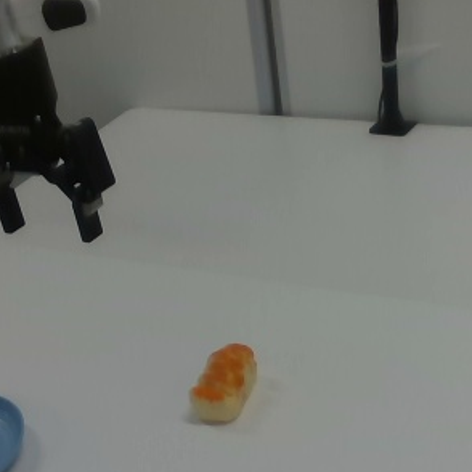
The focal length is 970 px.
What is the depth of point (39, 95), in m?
0.775
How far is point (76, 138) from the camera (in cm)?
77.2
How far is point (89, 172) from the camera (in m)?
0.784
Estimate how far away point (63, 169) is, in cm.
80.5
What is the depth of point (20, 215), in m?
0.883
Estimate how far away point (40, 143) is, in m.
0.794
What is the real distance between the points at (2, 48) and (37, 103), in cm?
4.9
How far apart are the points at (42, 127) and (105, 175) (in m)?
0.062
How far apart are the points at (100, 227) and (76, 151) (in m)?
0.076
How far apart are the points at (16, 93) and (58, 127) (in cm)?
4.3
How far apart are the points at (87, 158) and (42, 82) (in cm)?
6.9
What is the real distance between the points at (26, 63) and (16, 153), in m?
0.083
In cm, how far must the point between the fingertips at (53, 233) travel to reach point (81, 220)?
5.3
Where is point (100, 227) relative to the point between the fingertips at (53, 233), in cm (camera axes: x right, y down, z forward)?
4.6, -0.2, -3.3
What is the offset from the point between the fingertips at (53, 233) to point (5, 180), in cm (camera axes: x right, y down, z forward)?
-4.4, -4.7, 0.4
